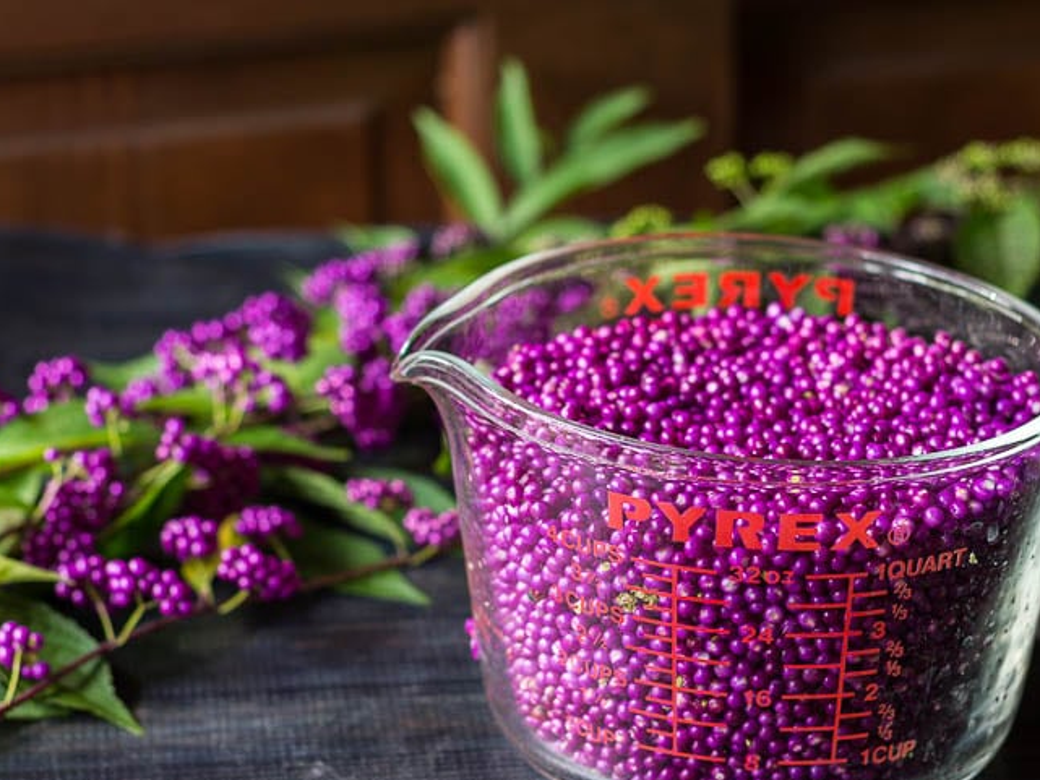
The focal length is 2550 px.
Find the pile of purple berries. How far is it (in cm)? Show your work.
Pixel: (735, 599)
Edge pixels: (477, 599), (1032, 511)
Span in the image = √((1032 − 477)² + (599 − 511)²) = 562 px
Physical span ≈ 13.0 cm
Distance = focal length × physical span ÷ span in the image = 2550 × 13.0 ÷ 562 = 59.0 cm
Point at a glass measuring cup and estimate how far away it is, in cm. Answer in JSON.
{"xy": [786, 560], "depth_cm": 56.5}
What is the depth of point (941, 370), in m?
0.635
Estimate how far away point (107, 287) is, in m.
0.911
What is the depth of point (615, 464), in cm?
56.9
